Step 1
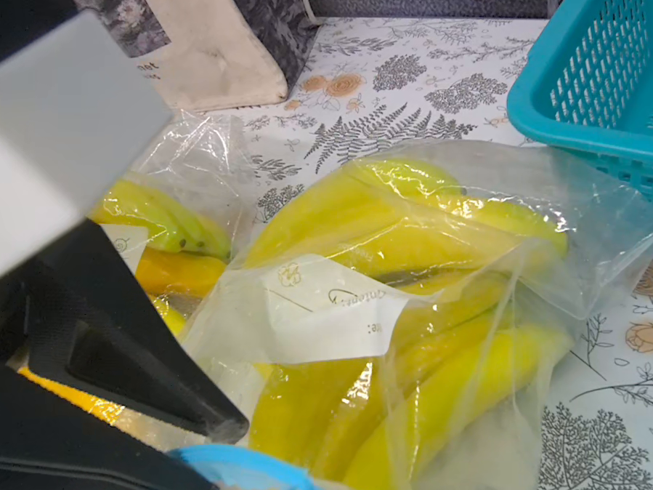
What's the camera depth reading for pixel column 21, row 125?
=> 76 millimetres.
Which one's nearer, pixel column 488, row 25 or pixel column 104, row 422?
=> Pixel column 104, row 422.
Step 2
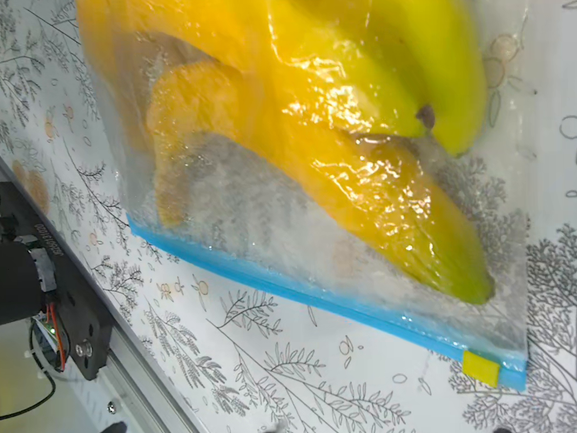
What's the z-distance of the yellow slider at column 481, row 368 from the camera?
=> 128 millimetres.
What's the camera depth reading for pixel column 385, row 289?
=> 163 millimetres.
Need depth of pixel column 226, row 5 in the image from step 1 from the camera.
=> 488 millimetres.
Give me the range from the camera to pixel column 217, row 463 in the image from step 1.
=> 138 millimetres.
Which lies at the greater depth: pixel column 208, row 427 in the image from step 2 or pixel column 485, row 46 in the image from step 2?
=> Pixel column 208, row 427 in the image from step 2.
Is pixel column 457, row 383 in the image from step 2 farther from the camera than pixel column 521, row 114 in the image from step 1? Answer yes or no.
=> No.
